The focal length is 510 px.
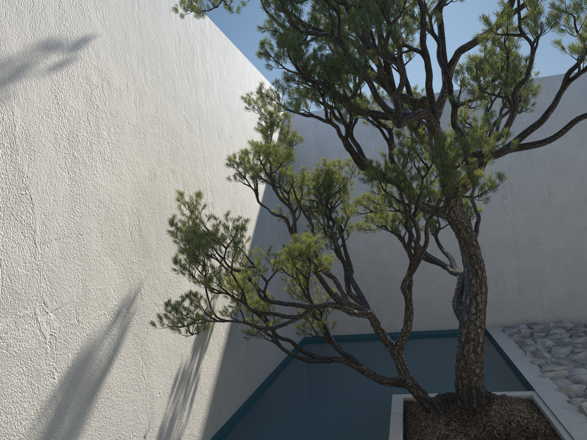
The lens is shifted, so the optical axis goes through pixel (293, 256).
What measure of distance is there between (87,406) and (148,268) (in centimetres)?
82

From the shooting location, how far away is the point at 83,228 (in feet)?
7.13

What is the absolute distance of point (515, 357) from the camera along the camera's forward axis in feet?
14.8

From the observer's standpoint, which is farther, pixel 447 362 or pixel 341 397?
pixel 447 362

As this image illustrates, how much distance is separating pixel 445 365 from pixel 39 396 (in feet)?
12.0

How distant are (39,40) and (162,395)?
177cm

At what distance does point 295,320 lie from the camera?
9.19ft

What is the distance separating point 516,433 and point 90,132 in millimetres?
2748

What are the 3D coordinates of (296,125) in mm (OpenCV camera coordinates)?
(32, -1613, 6212)

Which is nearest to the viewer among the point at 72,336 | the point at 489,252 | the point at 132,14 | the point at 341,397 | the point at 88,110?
the point at 72,336

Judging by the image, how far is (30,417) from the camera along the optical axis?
5.85ft

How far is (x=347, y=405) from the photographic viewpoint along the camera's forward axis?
3808mm

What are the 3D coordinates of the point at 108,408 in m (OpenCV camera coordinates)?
(-0.82, 0.67, 2.23)

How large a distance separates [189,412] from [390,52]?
2.24m

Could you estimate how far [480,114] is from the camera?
18.9ft

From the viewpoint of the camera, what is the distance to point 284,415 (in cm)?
374

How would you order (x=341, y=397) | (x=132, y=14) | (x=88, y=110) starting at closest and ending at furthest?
(x=88, y=110), (x=132, y=14), (x=341, y=397)

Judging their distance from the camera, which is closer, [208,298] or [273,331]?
[208,298]

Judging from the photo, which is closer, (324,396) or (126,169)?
(126,169)

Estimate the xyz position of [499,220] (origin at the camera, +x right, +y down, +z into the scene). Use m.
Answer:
(2.35, -0.41, 5.77)

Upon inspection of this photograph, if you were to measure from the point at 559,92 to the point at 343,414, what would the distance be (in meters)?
2.46

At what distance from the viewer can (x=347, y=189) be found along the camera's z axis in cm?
381

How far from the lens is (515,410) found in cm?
308
